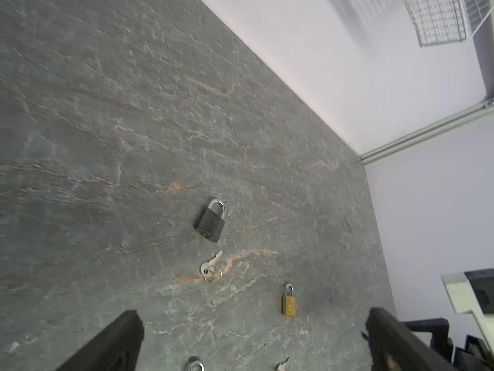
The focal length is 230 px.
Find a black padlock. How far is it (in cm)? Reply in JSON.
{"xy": [212, 221], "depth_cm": 28.5}
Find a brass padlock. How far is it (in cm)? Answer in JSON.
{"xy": [289, 305], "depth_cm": 33.6}
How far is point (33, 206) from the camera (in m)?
0.18
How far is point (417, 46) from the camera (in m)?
0.54
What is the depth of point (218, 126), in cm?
35.8
